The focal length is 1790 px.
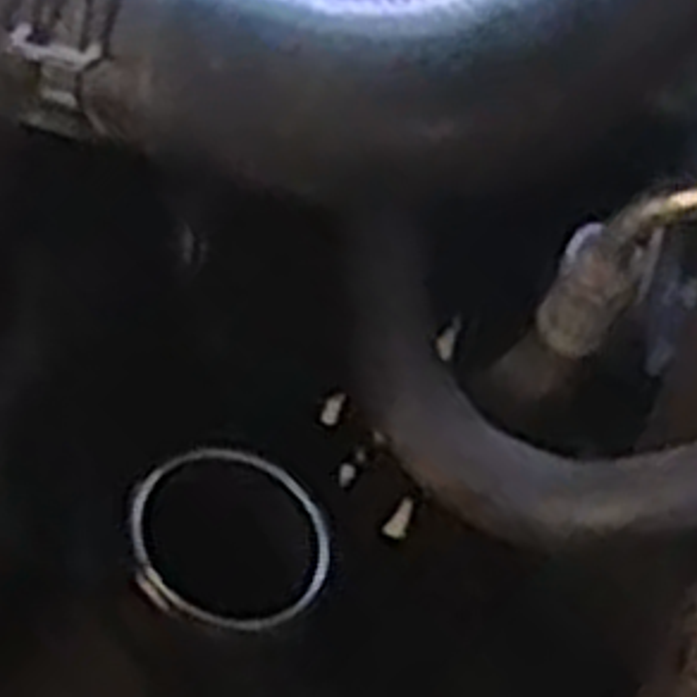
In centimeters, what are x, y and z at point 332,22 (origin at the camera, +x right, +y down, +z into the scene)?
(-0.3, -6.8, 37.4)

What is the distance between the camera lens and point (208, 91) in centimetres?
38.0

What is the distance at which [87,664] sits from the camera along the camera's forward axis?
0.472 metres

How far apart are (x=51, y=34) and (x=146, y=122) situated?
0.029 metres

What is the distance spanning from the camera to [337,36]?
0.375 metres

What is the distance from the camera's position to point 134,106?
37.9cm

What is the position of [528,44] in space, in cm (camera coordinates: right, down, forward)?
(3.9, -6.6, 38.3)

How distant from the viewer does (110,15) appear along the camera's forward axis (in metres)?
0.371

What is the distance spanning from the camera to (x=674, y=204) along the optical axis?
0.417 metres

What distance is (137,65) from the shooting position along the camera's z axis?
14.54 inches

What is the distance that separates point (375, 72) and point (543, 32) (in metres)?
0.037

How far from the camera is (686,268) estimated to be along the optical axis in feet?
1.572

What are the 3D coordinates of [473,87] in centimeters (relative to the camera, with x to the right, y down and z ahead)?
(2.7, -5.6, 38.3)

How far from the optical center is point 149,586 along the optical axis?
1.473 feet
